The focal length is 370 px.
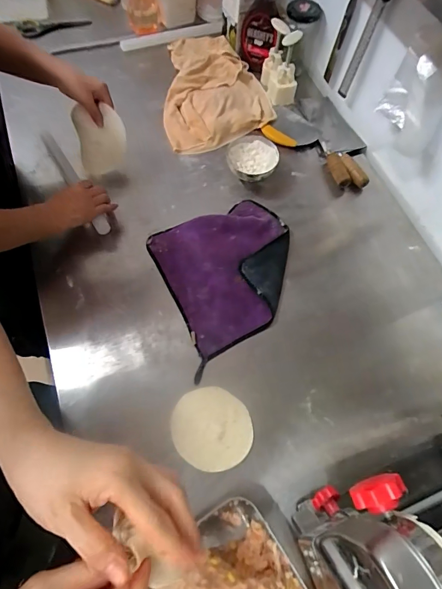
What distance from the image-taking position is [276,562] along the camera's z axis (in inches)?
19.74

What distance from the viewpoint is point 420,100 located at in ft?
2.153

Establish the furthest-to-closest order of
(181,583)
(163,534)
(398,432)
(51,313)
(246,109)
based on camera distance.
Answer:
1. (246,109)
2. (51,313)
3. (398,432)
4. (181,583)
5. (163,534)

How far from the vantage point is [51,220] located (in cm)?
67.2

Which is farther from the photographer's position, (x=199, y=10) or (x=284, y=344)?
(x=199, y=10)

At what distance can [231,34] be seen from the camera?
93.9 cm

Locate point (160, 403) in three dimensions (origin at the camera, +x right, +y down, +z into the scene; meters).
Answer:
(-0.105, 0.188, 0.639)

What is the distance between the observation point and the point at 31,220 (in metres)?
0.646

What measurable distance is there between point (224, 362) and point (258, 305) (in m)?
0.130

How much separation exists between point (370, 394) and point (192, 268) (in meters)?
0.413

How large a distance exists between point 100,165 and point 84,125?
0.279ft

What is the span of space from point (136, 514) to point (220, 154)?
2.605 feet

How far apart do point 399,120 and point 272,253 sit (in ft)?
1.208

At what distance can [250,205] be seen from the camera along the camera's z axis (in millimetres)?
820

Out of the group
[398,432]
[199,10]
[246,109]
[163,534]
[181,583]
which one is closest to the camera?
[163,534]

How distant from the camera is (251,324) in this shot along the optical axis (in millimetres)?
698

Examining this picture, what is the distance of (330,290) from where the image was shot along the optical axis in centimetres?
78.0

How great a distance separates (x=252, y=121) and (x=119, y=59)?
1.467 feet

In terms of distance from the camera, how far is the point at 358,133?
35.26 inches

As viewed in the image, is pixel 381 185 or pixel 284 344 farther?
pixel 381 185

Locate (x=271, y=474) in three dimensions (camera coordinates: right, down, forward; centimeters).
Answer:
(8.3, 29.5, 60.4)

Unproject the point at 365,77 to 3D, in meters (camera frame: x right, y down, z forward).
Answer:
(0.319, -0.478, 0.814)

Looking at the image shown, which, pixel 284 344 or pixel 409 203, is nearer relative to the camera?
pixel 284 344
